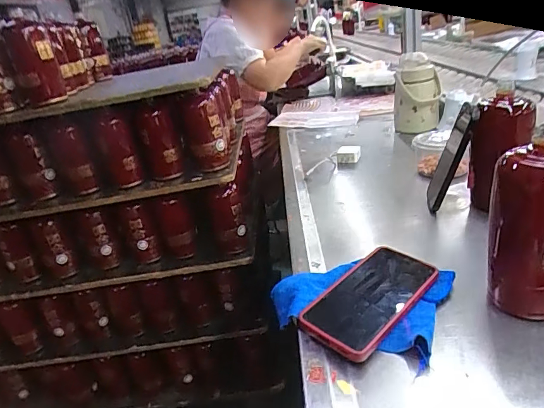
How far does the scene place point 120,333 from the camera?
44.18 inches

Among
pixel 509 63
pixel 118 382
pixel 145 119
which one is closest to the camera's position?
pixel 145 119

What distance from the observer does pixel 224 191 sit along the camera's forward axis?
974 mm

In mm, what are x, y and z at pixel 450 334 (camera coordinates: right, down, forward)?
(181, 132, 435)

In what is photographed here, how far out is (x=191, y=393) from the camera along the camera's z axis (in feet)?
3.887

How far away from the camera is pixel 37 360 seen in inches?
44.65

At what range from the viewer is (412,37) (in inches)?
61.20

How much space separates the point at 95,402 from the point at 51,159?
69.3 cm

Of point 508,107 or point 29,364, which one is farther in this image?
point 29,364

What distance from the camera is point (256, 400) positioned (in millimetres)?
1145

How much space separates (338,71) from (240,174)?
53.43 inches

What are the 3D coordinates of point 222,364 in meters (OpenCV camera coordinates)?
(-0.136, 0.439, 1.174)

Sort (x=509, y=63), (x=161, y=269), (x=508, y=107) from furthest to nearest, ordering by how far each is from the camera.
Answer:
(x=509, y=63)
(x=161, y=269)
(x=508, y=107)

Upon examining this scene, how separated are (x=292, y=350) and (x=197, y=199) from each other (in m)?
0.489

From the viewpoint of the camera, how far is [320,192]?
869 millimetres

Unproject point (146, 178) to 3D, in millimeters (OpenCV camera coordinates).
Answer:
(-284, -56, 970)

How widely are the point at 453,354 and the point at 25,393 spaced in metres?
1.265

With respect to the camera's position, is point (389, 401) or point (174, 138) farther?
point (174, 138)

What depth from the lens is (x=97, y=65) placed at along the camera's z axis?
1198 mm

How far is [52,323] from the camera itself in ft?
3.640

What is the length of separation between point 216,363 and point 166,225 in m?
0.412

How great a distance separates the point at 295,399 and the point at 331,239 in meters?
0.527

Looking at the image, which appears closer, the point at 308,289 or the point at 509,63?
the point at 308,289
